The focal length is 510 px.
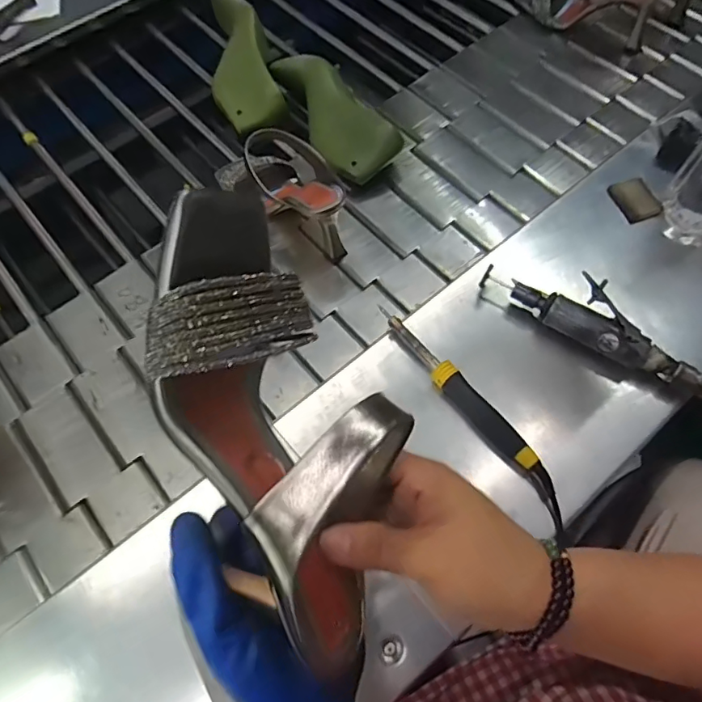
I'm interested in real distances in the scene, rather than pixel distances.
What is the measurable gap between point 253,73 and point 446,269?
39.1 centimetres

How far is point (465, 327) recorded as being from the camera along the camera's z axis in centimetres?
51.9

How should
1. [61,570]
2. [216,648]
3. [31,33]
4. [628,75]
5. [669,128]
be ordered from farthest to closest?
[31,33] > [628,75] > [669,128] > [61,570] > [216,648]

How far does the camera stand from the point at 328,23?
0.93m

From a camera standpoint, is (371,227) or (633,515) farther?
(371,227)

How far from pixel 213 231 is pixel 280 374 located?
1.063 ft

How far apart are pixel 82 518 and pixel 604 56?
948mm

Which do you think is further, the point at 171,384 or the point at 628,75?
the point at 628,75

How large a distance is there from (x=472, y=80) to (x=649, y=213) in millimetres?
364

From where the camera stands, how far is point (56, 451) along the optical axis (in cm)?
54.7

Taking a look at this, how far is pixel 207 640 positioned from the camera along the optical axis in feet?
0.76

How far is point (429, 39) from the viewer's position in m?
0.86

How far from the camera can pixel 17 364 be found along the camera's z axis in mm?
604

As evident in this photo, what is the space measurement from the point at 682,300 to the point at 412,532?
43.8 centimetres

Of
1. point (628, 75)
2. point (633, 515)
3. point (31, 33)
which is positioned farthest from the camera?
point (31, 33)

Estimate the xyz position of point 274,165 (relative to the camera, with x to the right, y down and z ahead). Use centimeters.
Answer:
(-9.4, -23.4, 68.3)

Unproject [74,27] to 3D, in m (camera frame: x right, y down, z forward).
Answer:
(-0.456, -0.535, 0.929)

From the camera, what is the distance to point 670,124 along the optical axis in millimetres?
620

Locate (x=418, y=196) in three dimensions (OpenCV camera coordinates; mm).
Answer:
(89, -193, 663)

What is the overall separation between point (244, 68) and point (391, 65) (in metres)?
0.26

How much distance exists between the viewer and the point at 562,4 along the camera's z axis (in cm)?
82.4

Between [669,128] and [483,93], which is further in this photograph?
[483,93]

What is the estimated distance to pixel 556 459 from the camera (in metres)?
0.45
